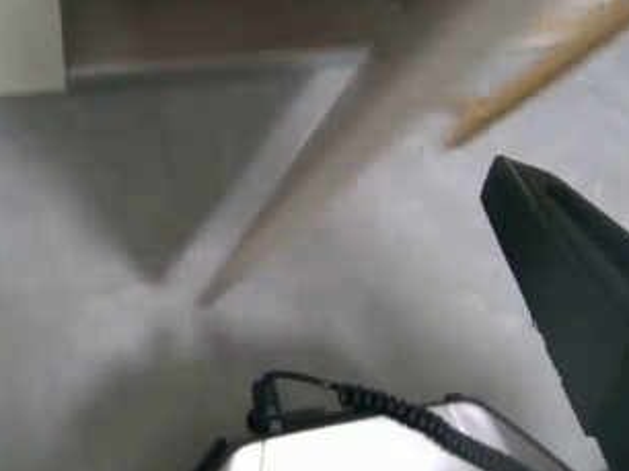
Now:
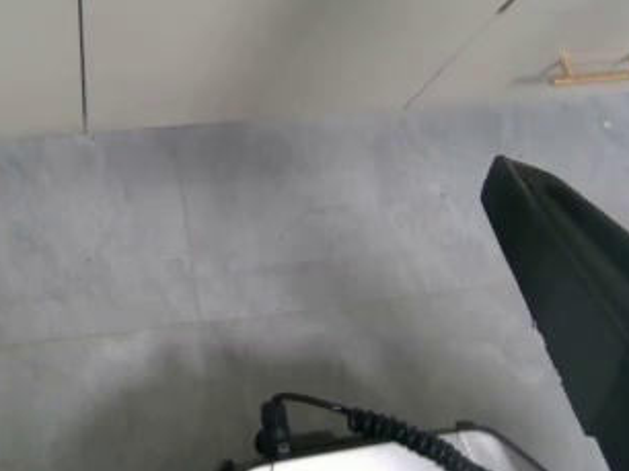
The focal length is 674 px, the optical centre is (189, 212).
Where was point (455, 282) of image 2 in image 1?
[437, 234]
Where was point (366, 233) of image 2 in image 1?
[350, 188]
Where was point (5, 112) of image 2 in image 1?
out of view
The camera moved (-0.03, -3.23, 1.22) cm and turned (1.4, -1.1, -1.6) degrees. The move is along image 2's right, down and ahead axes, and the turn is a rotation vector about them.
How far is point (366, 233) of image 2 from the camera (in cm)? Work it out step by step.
Match in image 1: (350, 188)
Lens distortion: small
With the camera's turn undone = (350, 188) rotated by (-1.4, 1.1, 1.6) degrees = (364, 209)
Shift in y = 209 - 233 = -24 px
Pixels from centre = 209 - 212 = -3 px
Depth = (focal length * move down - pixels from centre * move ahead) / shift = (674 * (-3.23) - (-3) * 1.22) / (-24) = (-2177.02 - (-3.66)) / (-24) = -2173.36 / (-24) = 90.6 cm
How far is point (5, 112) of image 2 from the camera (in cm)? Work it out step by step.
Match in image 1: out of view, so can't triangulate
Depth ~ 70.4 cm
